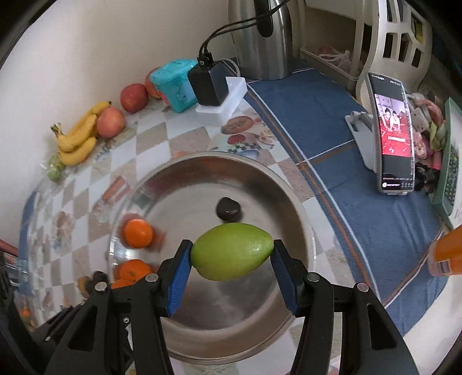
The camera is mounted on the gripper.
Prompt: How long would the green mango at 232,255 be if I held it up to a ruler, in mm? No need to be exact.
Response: 52 millimeters

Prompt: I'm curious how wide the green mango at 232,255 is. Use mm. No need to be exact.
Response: 36 millimeters

